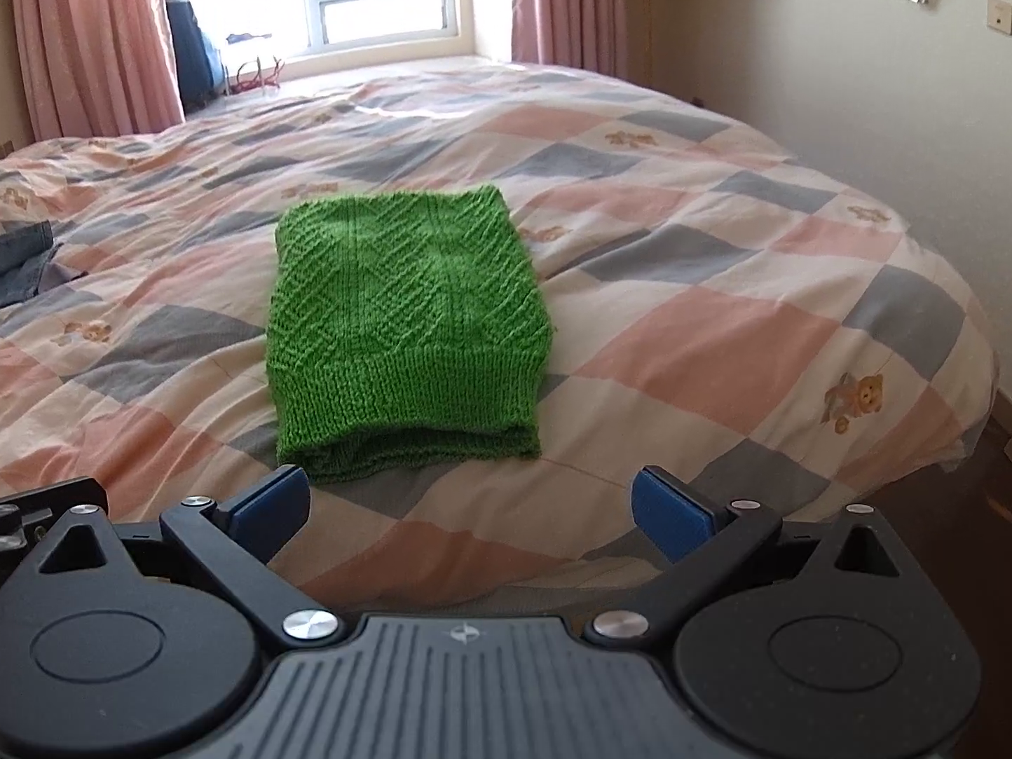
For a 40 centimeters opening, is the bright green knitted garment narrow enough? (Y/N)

Y

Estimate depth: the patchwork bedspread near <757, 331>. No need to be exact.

34 centimeters, roughly.

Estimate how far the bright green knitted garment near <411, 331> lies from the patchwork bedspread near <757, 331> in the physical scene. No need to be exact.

Roughly 25 centimeters.

